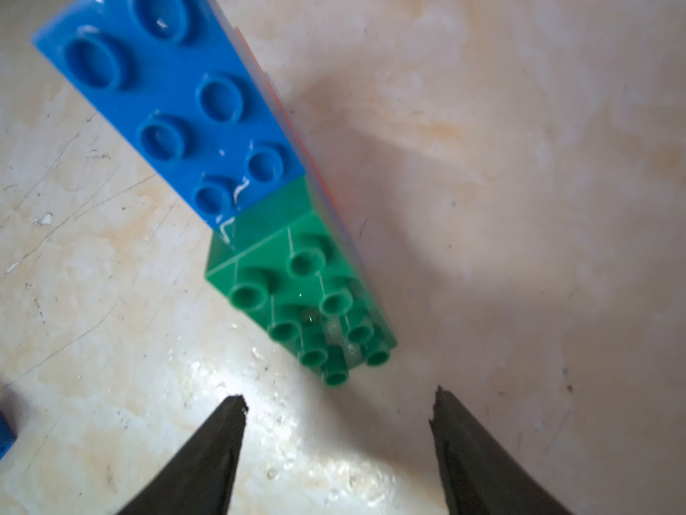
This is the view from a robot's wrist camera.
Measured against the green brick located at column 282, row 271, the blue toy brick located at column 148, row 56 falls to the left in the image.
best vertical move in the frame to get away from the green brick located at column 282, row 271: down
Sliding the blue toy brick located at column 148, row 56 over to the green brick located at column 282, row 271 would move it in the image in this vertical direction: down.
